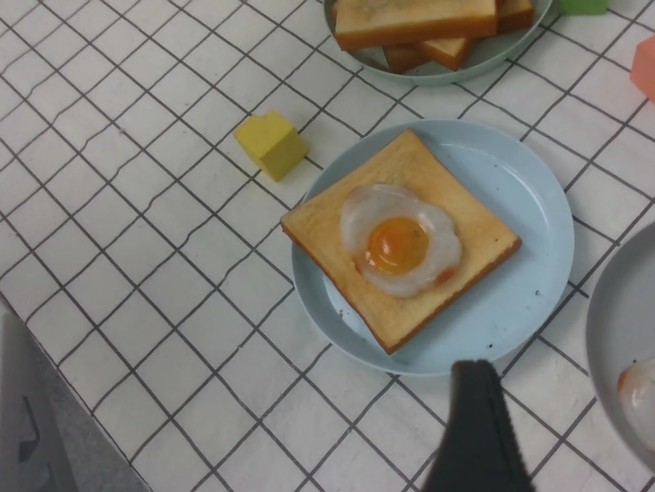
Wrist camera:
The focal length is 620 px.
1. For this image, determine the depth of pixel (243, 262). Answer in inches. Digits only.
18.4
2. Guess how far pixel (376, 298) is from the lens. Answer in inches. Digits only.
15.7
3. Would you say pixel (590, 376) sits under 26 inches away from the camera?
yes
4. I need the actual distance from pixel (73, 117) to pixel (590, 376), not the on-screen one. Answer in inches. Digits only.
19.5
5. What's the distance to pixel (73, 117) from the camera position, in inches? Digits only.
23.3
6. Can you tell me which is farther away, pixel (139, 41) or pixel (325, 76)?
pixel (139, 41)
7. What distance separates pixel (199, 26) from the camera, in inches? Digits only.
23.7
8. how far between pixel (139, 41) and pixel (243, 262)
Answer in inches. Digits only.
11.1
